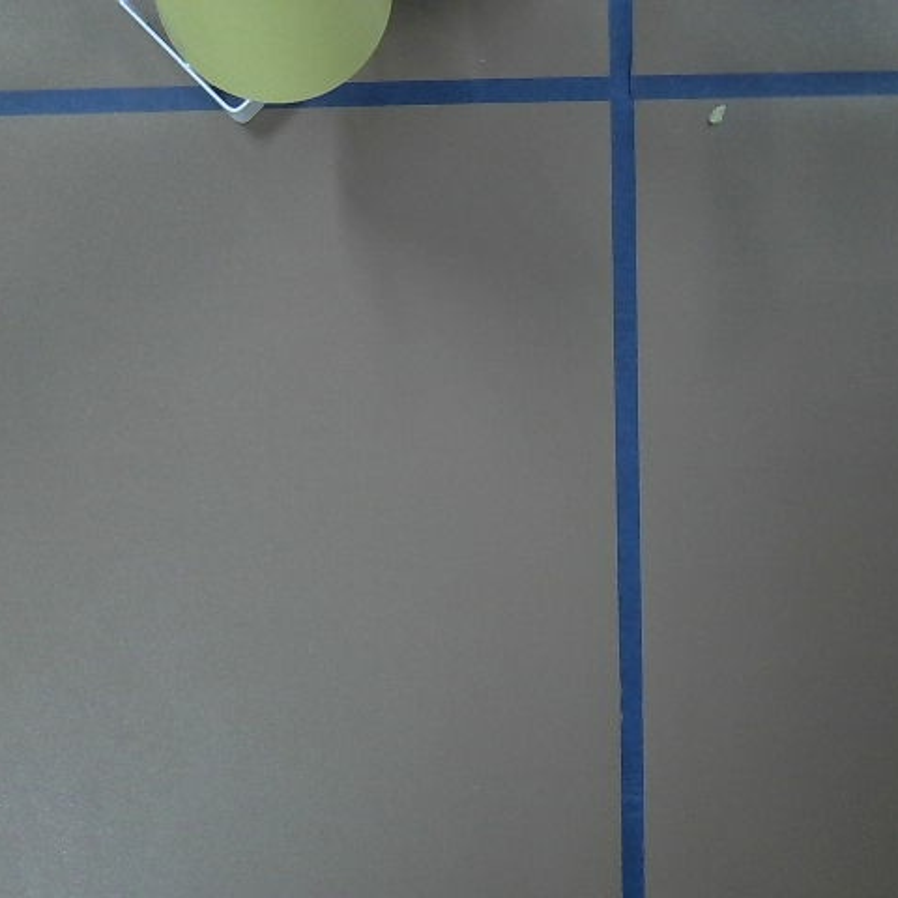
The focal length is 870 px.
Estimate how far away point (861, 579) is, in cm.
37.5
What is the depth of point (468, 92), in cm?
36.0
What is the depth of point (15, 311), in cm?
36.3
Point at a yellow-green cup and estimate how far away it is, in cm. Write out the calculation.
Pixel: (270, 51)
Edge pixels: (180, 51), (373, 51)
Span in pixels = 373 - 180 = 193 px
Physical span ≈ 6.0 cm
Distance = focal length × physical span / span in pixels = 870 × 6.0 / 193 = 27.0 cm
